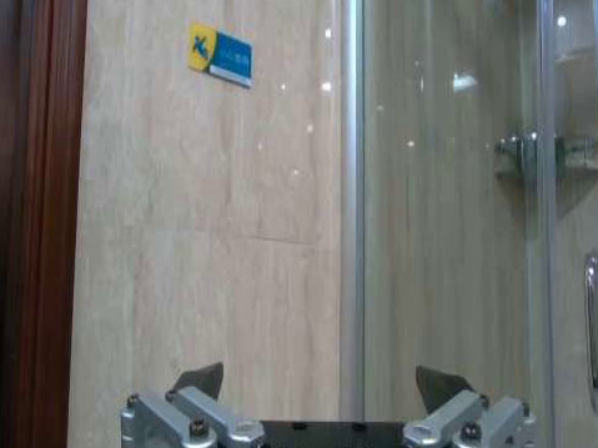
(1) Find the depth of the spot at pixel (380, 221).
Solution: Approx. 0.797 meters.
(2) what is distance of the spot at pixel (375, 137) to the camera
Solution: Approx. 0.829 meters.
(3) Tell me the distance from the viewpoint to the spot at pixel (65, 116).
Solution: Approx. 0.555 meters.
